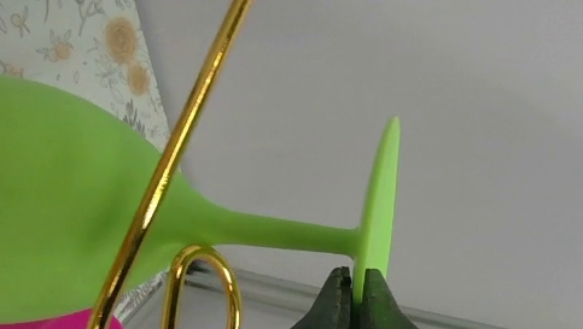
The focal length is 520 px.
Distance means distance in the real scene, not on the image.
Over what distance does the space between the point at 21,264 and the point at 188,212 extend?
0.045 meters

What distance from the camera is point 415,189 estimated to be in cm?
48.9

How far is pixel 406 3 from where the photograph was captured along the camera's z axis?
1.338 feet

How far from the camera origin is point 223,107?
21.43 inches

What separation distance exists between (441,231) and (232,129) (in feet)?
0.775

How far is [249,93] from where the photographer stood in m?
0.520

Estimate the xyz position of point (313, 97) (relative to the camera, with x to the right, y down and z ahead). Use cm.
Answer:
(2.2, -6.1, 48.9)

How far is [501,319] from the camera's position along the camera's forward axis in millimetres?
523

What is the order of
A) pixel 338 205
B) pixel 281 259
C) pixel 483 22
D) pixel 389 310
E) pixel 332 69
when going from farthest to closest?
pixel 281 259 → pixel 338 205 → pixel 332 69 → pixel 483 22 → pixel 389 310

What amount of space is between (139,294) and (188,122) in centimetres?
47.9

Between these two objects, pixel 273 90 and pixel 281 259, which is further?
pixel 281 259

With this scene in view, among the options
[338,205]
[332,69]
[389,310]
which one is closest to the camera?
[389,310]

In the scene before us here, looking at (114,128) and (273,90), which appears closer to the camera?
(114,128)

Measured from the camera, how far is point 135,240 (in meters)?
0.134

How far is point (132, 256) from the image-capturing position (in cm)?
13.4

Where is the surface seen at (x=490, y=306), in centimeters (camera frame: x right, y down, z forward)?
(21.1, 15.0, 52.0)

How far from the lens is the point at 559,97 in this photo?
1.271 ft

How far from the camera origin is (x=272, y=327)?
0.605 metres

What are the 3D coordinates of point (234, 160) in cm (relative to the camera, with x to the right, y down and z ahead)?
(-5.8, -0.3, 57.4)

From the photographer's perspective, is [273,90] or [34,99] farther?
[273,90]

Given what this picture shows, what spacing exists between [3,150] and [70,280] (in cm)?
3.9

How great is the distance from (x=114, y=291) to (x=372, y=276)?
6.3 centimetres

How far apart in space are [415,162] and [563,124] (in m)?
0.131
